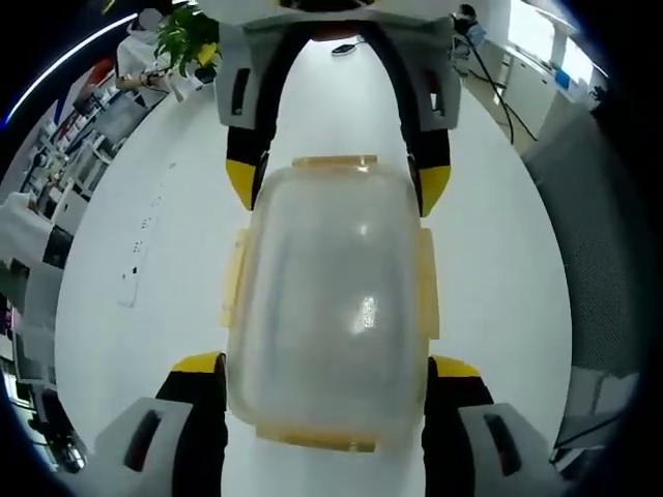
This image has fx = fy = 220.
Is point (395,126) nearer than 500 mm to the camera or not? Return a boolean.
true

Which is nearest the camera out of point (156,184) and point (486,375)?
point (486,375)

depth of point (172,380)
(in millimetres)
61

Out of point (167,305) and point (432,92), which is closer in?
point (432,92)

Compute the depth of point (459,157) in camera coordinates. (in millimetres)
227

